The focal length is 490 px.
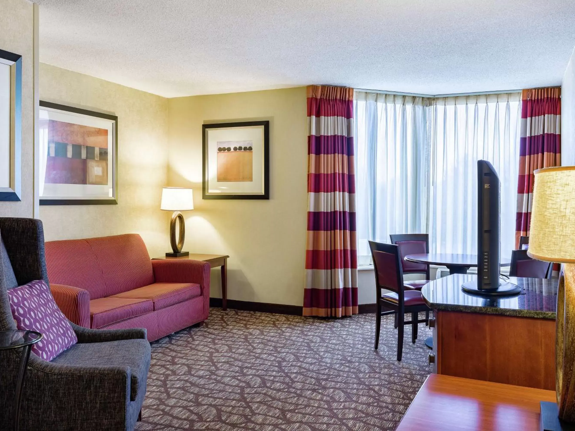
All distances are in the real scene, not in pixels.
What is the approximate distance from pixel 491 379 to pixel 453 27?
2470mm

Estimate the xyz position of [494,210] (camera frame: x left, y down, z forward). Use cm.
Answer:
(-91, -2, 217)

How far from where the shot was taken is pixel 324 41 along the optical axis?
3752 millimetres

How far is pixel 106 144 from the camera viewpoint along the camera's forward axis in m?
5.00

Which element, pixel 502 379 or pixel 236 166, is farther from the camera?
pixel 236 166

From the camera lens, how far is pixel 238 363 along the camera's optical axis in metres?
3.82

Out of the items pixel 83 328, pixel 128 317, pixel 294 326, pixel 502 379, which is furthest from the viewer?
pixel 294 326

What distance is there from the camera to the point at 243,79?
16.3ft

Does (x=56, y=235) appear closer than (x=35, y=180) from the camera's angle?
No

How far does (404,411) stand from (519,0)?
8.50ft

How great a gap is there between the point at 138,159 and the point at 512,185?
164 inches

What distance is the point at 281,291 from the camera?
5500 millimetres

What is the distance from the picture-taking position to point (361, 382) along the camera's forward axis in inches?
135

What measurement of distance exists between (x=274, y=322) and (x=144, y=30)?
3.04m

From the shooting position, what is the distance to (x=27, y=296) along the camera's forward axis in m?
2.44

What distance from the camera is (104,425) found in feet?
6.76

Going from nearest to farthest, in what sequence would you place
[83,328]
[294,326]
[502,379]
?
[502,379], [83,328], [294,326]

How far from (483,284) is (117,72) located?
392cm

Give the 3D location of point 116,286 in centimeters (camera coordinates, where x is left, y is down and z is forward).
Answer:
(157, 66, 451)

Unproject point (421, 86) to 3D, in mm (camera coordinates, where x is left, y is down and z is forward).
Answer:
(-1441, -1386, 5268)

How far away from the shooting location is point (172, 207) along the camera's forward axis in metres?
5.37

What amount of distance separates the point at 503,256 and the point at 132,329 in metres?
3.88
